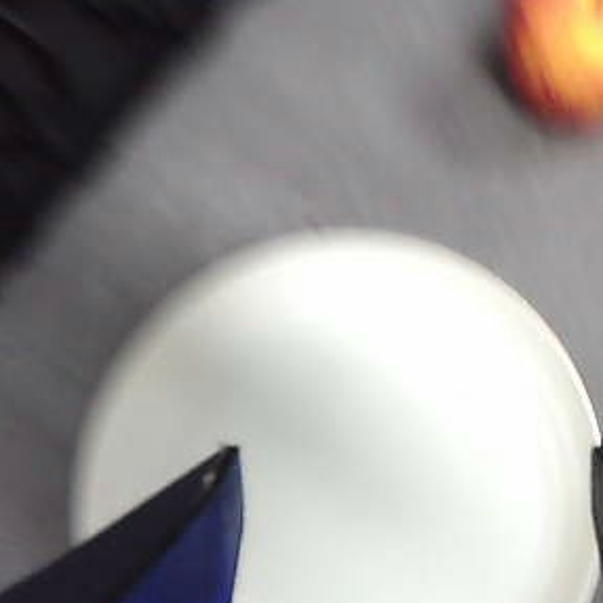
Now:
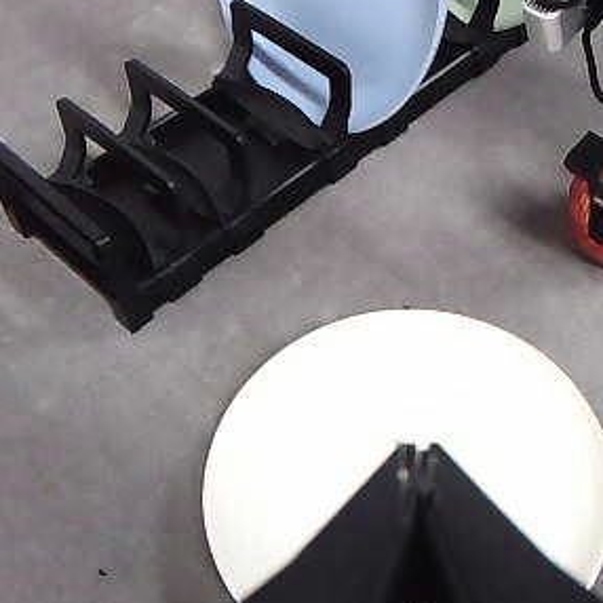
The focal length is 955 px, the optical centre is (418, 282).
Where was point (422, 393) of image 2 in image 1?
[346, 348]
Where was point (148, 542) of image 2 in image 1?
hidden
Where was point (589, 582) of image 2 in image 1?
[577, 578]
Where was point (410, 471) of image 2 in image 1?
on the gripper
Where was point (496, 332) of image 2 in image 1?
[431, 251]
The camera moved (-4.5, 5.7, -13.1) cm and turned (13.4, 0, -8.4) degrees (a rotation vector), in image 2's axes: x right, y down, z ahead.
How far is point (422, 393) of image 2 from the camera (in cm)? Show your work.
Match in image 1: (346, 348)
Lens distortion: small
Corrected for the turn = (346, 348) rotated by (-13.4, 0, 8.4) degrees = (317, 568)
Parallax in y = 568 - 393 = 175 px
Pixels from centre = 568 - 282 = 286 px
Depth = (focal length * move down - pixels from centre * move ahead) / parallax = (955 * 5.7 - 286 * (-13.1)) / 175 = (5443.5 - (-3746.6)) / 175 = 9190.1 / 175 = 52.5 cm
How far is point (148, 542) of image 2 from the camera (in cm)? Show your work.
Match in image 1: hidden, so can't triangulate
Depth by eye ~ 47.9 cm
